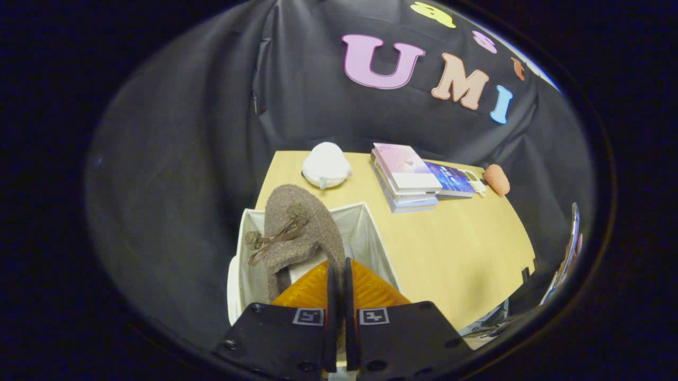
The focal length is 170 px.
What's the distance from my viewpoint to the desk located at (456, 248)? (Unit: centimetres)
Maybe 40.8 cm.

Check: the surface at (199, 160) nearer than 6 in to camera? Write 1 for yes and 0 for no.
0

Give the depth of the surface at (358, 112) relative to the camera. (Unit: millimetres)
673 mm or so.

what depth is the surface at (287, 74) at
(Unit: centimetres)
That's 49.3 cm.

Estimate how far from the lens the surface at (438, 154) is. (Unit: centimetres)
85.8 cm.

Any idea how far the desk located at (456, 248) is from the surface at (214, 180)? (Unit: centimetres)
80.6 cm or so.

